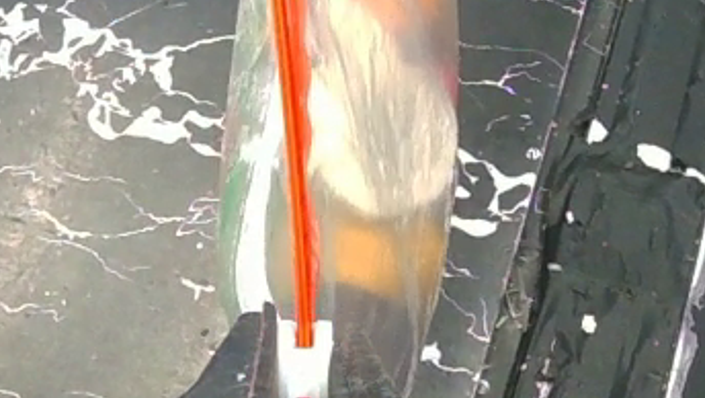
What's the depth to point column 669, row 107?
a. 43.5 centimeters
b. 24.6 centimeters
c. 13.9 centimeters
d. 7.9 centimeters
a
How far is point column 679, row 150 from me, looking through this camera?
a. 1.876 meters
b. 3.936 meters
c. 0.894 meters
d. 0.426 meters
d
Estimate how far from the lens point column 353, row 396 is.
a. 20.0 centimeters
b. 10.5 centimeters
b
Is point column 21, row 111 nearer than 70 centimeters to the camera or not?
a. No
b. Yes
b
